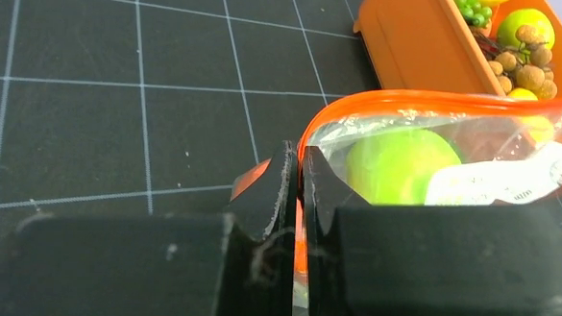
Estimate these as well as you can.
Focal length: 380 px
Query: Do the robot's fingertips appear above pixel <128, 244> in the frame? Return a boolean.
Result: true
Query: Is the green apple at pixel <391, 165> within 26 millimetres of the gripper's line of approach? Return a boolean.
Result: false
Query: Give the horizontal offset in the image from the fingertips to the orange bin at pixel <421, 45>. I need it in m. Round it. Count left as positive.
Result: -0.14
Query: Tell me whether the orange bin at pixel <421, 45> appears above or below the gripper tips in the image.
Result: above
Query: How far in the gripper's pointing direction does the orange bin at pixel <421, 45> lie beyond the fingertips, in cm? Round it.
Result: 26
